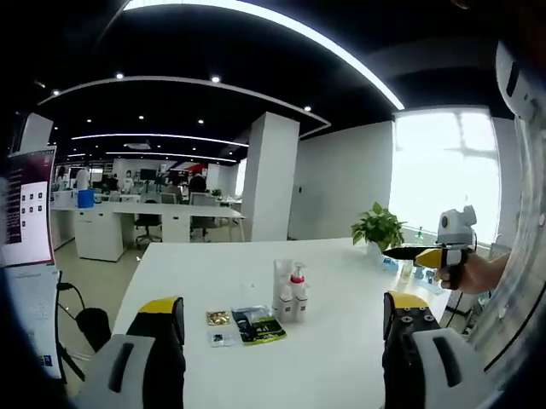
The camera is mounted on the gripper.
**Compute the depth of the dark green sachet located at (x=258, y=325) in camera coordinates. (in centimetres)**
42.2 centimetres

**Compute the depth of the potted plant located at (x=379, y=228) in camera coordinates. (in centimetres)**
100.7 centimetres

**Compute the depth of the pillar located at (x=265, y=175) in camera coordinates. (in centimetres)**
288.6 centimetres

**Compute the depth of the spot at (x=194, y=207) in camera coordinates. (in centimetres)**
292.2 centimetres

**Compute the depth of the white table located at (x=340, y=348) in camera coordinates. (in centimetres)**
34.4 centimetres

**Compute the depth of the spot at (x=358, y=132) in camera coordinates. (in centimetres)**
269.7 centimetres

